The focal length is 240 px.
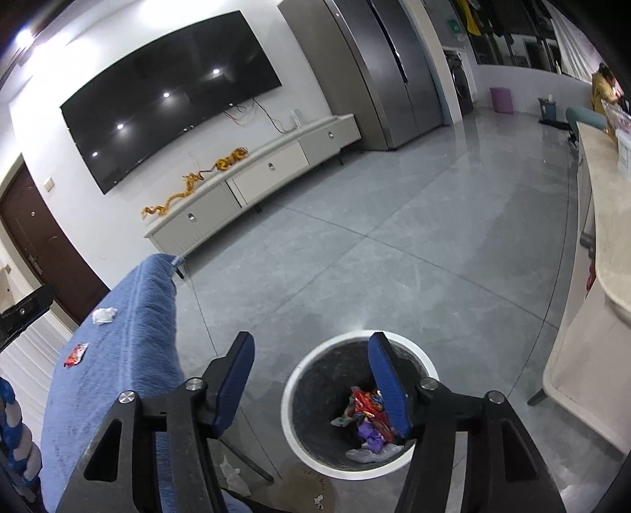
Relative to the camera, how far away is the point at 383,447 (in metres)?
0.340

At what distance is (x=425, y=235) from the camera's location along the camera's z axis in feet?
2.943

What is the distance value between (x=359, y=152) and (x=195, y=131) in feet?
4.601

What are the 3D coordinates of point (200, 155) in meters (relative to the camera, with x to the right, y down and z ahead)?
(-0.816, -0.873, 1.474)

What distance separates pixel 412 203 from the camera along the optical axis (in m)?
1.097

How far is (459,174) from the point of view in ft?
3.756

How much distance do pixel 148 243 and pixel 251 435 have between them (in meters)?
1.570

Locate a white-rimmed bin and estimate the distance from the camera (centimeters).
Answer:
[374, 434], 36.4 centimeters

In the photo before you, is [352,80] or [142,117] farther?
[352,80]

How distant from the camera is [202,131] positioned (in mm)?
1406

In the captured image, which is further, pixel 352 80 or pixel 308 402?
pixel 352 80

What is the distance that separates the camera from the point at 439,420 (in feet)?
0.200

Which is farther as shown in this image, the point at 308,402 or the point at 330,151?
the point at 330,151

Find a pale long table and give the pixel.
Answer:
(607, 276)

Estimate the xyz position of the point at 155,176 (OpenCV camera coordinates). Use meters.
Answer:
(-1.111, -0.703, 1.354)

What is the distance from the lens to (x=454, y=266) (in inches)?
28.95

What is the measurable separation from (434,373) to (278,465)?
0.483m

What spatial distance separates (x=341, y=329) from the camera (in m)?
0.749

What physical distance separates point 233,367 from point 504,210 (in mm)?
1187
